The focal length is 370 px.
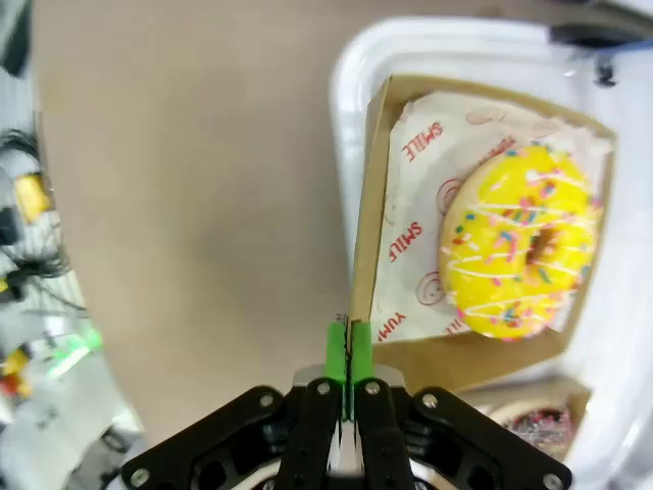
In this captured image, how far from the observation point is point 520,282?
0.153m

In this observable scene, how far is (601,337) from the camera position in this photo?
0.246 metres

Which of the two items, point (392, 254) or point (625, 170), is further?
point (625, 170)

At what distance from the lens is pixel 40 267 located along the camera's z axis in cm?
44.3

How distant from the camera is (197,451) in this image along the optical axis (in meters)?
0.081

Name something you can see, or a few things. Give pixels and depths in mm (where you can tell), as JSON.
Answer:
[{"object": "yellow donut", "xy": [525, 245], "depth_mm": 147}, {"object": "cardboard boat", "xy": [368, 195]}]

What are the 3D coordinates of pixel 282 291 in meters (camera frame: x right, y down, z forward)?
(-0.032, 0.027, 0.265)

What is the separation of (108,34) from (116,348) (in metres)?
0.275

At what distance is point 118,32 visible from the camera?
207 mm

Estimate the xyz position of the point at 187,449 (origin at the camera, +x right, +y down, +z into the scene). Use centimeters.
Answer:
(-3.5, 5.0, 8.1)

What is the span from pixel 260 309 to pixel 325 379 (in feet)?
0.557

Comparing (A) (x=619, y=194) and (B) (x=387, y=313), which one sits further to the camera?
(A) (x=619, y=194)

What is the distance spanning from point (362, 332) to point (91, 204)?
247 millimetres

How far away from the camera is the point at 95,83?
22.2 cm

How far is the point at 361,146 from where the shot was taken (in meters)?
0.197

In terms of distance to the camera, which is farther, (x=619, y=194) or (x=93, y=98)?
(x=93, y=98)

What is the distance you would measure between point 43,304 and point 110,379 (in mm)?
170

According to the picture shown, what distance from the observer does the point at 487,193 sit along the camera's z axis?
13.9cm
